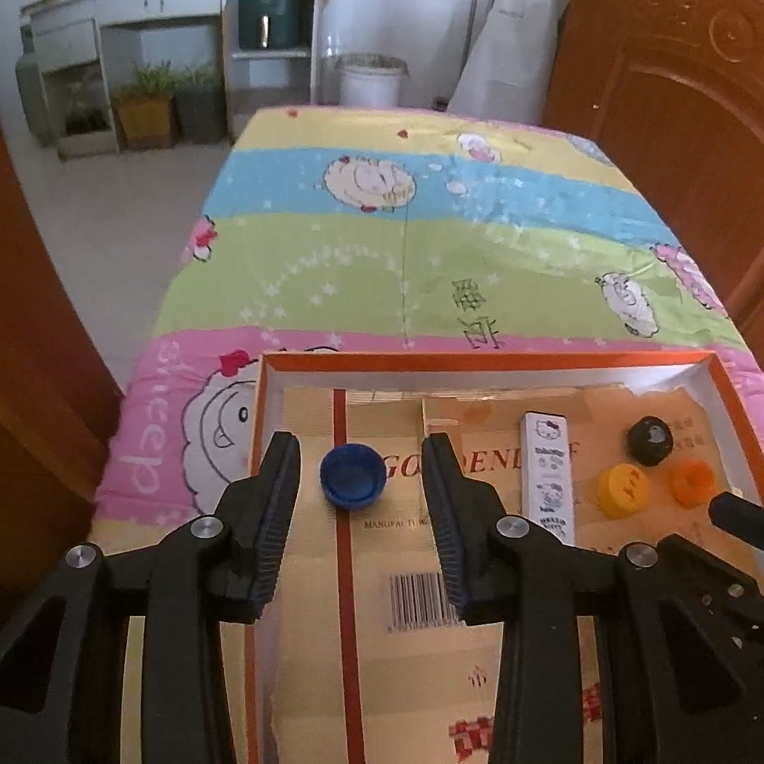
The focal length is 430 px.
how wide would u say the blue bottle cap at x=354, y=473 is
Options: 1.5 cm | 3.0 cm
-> 3.0 cm
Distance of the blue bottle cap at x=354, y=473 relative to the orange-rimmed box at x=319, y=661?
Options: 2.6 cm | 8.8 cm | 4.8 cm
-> 8.8 cm
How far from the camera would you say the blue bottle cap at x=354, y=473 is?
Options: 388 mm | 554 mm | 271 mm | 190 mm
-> 190 mm
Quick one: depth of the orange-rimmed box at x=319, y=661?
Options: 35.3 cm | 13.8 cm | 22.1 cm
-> 13.8 cm
